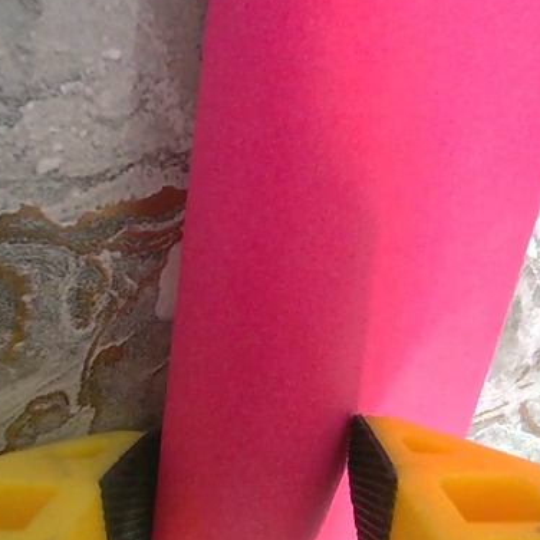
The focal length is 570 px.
The separation between the fingertips and the pink sheet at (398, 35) measures 6.7cm.
